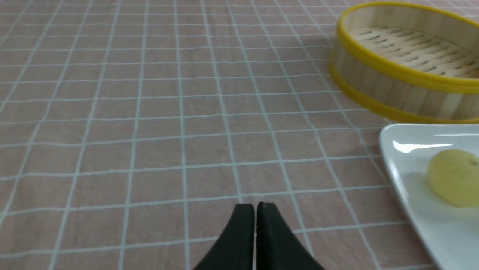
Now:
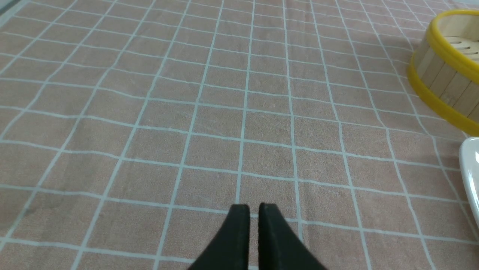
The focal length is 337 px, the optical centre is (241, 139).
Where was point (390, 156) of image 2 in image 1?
[321, 155]
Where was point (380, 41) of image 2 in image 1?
[300, 42]
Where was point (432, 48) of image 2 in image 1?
[343, 47]
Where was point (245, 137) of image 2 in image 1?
[187, 164]
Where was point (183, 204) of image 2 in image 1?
[134, 242]
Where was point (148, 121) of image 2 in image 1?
[88, 167]
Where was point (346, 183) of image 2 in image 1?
[286, 189]
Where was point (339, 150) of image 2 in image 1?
[276, 159]
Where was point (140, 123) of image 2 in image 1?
[80, 171]
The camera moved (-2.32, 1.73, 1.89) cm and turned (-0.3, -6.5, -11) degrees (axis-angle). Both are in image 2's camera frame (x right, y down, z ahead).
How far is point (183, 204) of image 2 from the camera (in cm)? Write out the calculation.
Same point in image 1: (134, 242)
Lens distortion: small
Without the rotation = (134, 242) rotated by (0.3, 6.5, 11) degrees = (158, 219)
Parallax in x = 158 - 183 = -25 px
Pixels from centre = 158 - 241 = -83 px
Depth = (focal length × move right - pixels from centre × move ahead) / parallax = (337 × (-2.32) - (-83) × 1.89) / (-25) = (-781.84 - (-156.87)) / (-25) = -624.97 / (-25) = 25.0 cm
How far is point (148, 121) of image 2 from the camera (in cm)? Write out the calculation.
Same point in image 1: (88, 167)
Lens distortion: small
Without the rotation = (88, 167) rotated by (0.3, 6.5, 11) degrees = (130, 139)
Parallax in x = 130 - 148 = -18 px
Pixels from centre = 130 - 241 = -111 px
Depth = (focal length × move right - pixels from centre × move ahead) / parallax = (337 × (-2.32) - (-111) × 1.89) / (-18) = (-781.84 - (-209.79)) / (-18) = -572.05 / (-18) = 31.8 cm
